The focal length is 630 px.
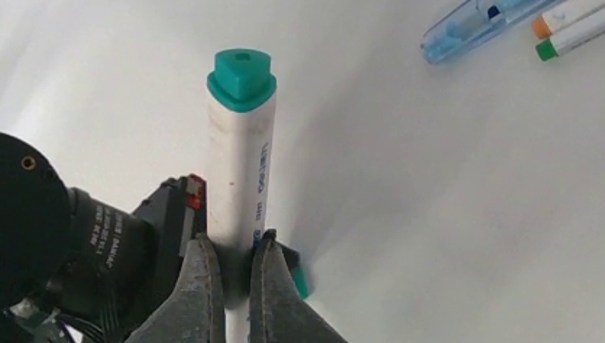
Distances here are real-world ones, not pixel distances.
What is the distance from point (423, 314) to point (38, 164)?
20.1 centimetres

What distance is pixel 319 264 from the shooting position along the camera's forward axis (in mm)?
366

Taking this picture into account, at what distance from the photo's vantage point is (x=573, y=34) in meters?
0.300

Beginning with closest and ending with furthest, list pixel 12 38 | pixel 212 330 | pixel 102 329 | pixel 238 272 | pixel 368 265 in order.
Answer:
1. pixel 212 330
2. pixel 238 272
3. pixel 102 329
4. pixel 368 265
5. pixel 12 38

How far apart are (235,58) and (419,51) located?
260mm

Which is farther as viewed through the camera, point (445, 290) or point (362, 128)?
point (362, 128)

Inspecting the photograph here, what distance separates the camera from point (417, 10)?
361 mm

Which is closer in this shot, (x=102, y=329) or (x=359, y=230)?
(x=102, y=329)

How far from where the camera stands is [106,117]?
20.55 inches

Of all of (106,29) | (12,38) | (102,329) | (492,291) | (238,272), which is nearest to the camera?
(238,272)

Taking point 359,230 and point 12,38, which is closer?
point 359,230

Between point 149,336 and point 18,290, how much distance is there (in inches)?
7.02

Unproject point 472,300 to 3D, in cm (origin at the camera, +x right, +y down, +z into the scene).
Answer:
(8.2, 6.3, 31.1)

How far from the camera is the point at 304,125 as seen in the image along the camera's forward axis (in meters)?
0.393

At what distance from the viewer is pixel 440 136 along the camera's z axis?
1.109ft

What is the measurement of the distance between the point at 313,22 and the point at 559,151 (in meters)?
0.176

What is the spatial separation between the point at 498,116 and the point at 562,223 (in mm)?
61

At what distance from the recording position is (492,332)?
0.302 m

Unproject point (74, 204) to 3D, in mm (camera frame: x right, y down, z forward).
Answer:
(-99, 14, 262)

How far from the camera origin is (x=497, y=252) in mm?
309

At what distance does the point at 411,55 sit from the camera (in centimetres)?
35.8

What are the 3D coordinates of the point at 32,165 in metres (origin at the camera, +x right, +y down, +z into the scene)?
(-0.110, -0.002, 0.246)

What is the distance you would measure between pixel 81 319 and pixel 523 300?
0.663 ft
